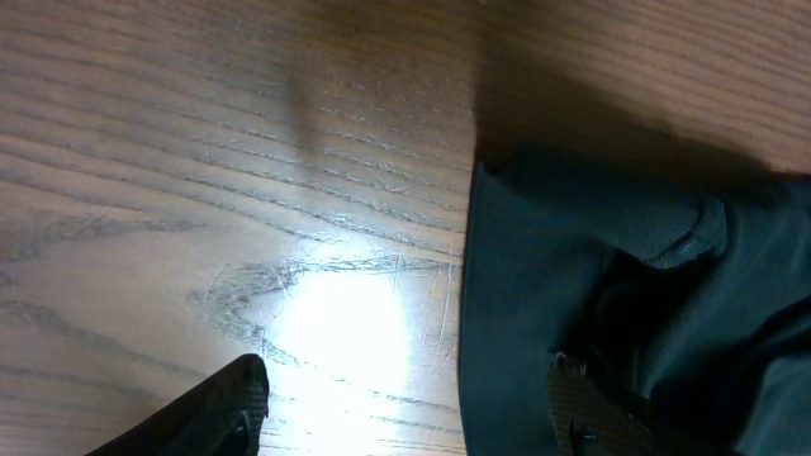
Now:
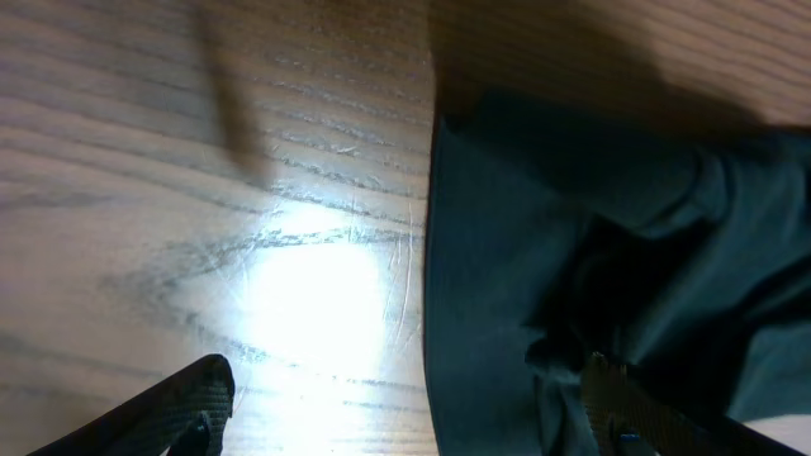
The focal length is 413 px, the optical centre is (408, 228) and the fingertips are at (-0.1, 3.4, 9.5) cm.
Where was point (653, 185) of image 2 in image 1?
[662, 222]
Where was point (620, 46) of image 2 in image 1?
[633, 104]
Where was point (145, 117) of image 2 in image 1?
[239, 160]
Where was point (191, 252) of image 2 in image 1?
[264, 273]
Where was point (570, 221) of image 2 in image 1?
[593, 254]
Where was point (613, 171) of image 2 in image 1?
[628, 210]
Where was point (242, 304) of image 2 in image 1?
[301, 321]
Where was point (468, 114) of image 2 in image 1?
[503, 161]
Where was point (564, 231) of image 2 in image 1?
[587, 263]
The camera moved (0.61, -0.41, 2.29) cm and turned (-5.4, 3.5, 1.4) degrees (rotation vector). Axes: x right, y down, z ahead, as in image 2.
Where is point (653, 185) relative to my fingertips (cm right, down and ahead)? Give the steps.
In image 1: (662, 222)
Lens distortion: small
With the camera's turn undone = (662, 222) rotated by (5.4, -3.5, -1.4) degrees = (629, 178)
Disparity in x = 629 - 653 = -24 px
Pixels from centre = 629 - 408 = 221 px
Depth = (focal length * move right - pixels from centre * move ahead) / disparity = (413 * 0.61 - 221 * 2.29) / (-24) = (251.93 - 506.09) / (-24) = -254.16 / (-24) = 10.6 cm
Right of the camera = (x - centre x) * depth / focal length = (653 - 408) * 10.6 / 413 = 6.3 cm
Down from the camera = (y - centre y) * depth / focal length = (185 - 228) * 10.6 / 413 = -1.1 cm
From the fingertips = (right, down, depth) - fingertips = (6.3, -1.1, 10.6) - (-0.1, 3.4, 9.5) = (6.4, -4.5, 1.1) cm
If I closed now, would that point be between the fingertips? no
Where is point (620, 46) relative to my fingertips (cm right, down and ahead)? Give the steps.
In image 1: (633, 104)
Lens distortion: small
With the camera's turn undone = (633, 104) rotated by (5.4, -3.5, -1.4) degrees = (605, 60)
Disparity in x = 605 - 620 = -15 px
Pixels from centre = 605 - 408 = 197 px
Depth = (focal length * move right - pixels from centre * move ahead) / disparity = (413 * 0.61 - 197 * 2.29) / (-15) = (251.93 - 451.13) / (-15) = -199.2 / (-15) = 13.3 cm
Right of the camera ≈ 6.9 cm
Down from the camera ≈ -6.0 cm
From the fingertips = (right, down, depth) - fingertips = (6.9, -6.0, 13.3) - (-0.1, 3.4, 9.5) = (7.0, -9.4, 3.8) cm
If I closed now, would that point be between the fingertips? no
